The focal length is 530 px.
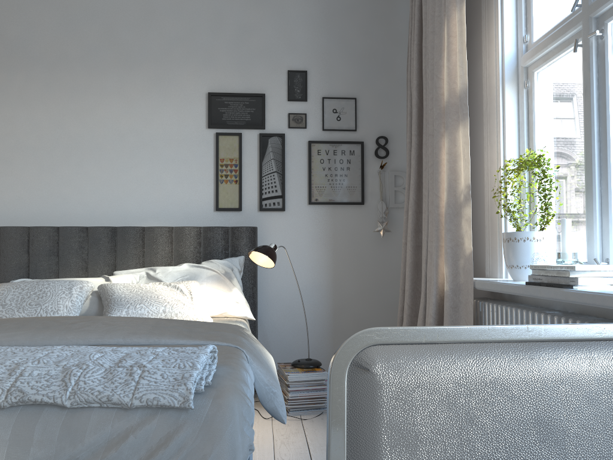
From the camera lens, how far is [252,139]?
3436 mm

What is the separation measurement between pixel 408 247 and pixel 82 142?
2.12 metres

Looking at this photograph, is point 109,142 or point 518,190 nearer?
point 518,190

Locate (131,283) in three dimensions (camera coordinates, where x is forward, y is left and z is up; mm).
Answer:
(2966, 979, -242)

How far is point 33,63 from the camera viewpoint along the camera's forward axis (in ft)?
10.9

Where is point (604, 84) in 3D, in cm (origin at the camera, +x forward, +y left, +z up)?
(195, -110, 57)

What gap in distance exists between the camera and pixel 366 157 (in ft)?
11.5

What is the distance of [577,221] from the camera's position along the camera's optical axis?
7.08ft

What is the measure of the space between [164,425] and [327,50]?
113 inches

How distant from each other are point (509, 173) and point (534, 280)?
620 millimetres

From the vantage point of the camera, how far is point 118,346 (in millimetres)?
1864

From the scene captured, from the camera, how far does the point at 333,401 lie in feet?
1.44

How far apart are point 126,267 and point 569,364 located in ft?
9.89

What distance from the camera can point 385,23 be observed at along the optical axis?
3.54 metres

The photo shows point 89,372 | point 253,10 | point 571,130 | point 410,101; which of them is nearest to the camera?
point 89,372

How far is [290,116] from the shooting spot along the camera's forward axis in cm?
346

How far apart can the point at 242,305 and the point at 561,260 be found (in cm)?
166

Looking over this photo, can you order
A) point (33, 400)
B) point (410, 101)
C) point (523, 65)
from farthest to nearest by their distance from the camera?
1. point (410, 101)
2. point (523, 65)
3. point (33, 400)

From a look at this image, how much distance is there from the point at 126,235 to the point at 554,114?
2.39 metres

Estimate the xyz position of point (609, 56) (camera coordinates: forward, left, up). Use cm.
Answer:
(194, -111, 67)

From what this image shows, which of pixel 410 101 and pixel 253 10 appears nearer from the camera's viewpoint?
pixel 410 101

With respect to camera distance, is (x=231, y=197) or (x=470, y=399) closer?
(x=470, y=399)

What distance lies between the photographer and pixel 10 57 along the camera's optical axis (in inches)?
131
